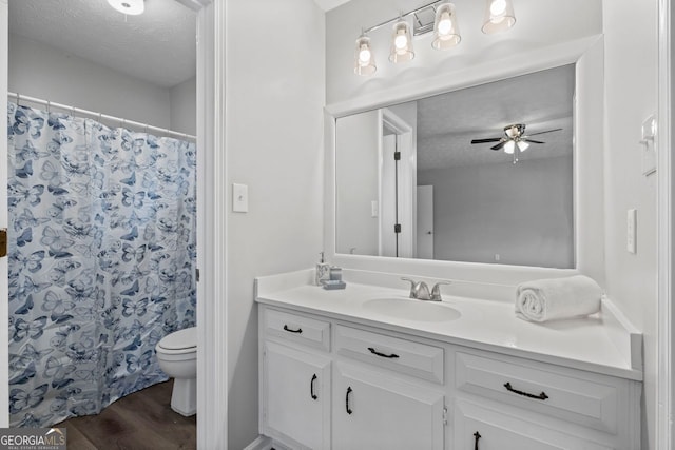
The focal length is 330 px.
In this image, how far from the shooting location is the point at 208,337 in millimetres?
1421

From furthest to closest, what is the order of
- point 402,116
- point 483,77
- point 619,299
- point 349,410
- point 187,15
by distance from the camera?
point 187,15, point 402,116, point 483,77, point 349,410, point 619,299

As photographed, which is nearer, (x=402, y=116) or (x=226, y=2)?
(x=226, y=2)

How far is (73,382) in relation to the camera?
78.5 inches

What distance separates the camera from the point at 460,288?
61.2 inches

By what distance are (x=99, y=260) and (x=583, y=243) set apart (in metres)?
2.68

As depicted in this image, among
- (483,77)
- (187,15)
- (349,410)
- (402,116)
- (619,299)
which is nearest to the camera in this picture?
(619,299)

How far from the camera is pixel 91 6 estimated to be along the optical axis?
2.02 m

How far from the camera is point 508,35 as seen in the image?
57.8 inches

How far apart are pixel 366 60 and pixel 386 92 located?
0.66ft

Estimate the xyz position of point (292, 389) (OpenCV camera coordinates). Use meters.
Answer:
(-0.20, 0.73, 1.44)

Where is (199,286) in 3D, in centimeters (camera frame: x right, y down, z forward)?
(-60, 27, 143)

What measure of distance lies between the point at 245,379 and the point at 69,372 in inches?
51.0

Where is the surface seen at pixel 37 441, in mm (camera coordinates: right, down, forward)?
(-1025, 739, 1113)

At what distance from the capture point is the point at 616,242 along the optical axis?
1.07 metres

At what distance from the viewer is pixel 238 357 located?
1.51m

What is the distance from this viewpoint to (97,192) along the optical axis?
2113 mm

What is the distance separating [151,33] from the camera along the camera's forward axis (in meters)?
2.30

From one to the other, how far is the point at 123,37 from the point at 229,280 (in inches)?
83.0

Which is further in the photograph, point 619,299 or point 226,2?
point 226,2

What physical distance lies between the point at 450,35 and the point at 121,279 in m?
2.51

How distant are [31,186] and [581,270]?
9.11 feet

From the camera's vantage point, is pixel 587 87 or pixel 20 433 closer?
pixel 20 433
